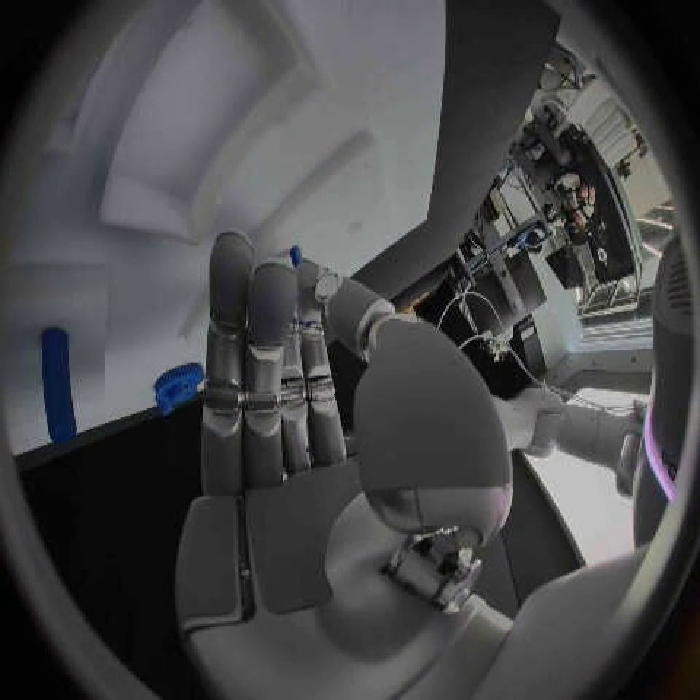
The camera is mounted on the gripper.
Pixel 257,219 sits 3.7 in from the camera.
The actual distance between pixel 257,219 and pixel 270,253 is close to 1.1 in.
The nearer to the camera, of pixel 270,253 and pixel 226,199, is pixel 226,199.
